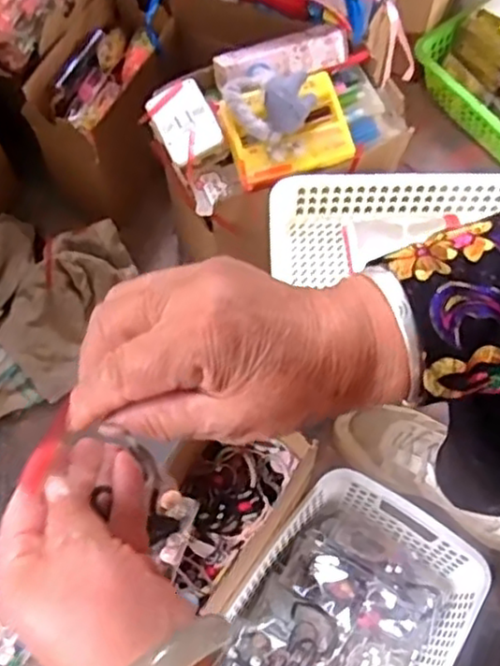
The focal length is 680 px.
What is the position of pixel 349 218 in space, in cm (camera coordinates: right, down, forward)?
(9.9, -11.2, 70.4)

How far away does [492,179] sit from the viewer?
682mm

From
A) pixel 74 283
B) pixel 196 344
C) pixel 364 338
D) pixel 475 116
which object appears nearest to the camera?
pixel 196 344

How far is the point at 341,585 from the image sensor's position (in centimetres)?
68.2

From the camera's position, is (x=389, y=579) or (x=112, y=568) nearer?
(x=112, y=568)

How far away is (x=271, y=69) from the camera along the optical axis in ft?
2.355

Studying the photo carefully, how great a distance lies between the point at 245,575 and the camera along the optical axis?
2.145ft

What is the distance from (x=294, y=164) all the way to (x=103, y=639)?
53.6 cm

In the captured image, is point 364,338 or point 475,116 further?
point 475,116

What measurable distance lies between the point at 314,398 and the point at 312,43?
1.874 ft

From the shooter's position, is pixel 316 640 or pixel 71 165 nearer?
pixel 316 640

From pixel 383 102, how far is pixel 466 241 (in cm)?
51.2

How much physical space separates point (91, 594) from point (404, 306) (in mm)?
167

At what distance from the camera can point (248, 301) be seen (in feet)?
0.858

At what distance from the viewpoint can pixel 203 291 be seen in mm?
258

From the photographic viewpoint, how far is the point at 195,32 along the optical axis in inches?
34.50

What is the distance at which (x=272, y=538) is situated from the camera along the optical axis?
683mm

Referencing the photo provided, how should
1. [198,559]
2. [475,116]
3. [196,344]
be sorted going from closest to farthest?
[196,344], [198,559], [475,116]

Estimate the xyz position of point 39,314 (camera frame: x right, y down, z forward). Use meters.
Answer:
(-0.252, -0.019, 0.818)

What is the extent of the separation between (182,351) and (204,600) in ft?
1.489

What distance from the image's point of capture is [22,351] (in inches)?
32.24

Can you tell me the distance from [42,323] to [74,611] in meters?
0.622

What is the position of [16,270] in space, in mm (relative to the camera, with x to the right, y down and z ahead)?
(-294, -75, 866)
